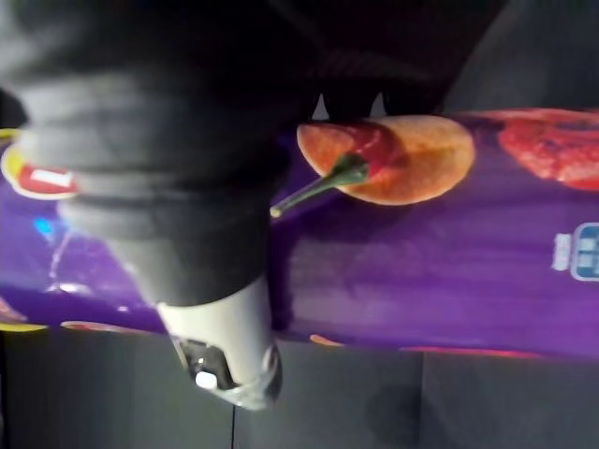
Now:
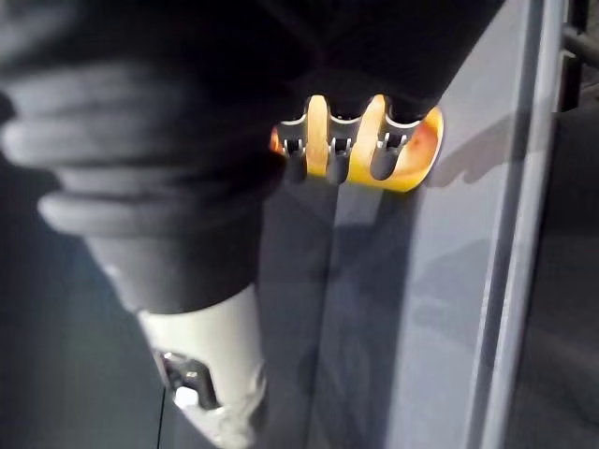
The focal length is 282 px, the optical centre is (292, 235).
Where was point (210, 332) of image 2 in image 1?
on the gripper
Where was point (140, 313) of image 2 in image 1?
on the gripper
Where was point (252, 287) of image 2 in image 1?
on the gripper
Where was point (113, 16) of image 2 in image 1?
on the gripper
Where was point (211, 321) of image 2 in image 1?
on the gripper
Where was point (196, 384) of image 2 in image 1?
on the gripper
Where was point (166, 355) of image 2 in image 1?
on the gripper
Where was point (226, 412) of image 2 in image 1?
on the gripper
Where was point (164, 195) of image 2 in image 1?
on the gripper
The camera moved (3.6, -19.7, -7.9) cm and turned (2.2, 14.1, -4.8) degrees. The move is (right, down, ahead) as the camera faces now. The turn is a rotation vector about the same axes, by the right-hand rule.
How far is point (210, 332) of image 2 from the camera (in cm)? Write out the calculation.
Same point in image 1: it moves with the camera, so can't triangulate
Depth by eye ≈ 6.7 cm
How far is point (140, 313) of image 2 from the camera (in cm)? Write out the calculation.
Same point in image 1: it moves with the camera, so can't triangulate
Depth by eye ≈ 6.6 cm
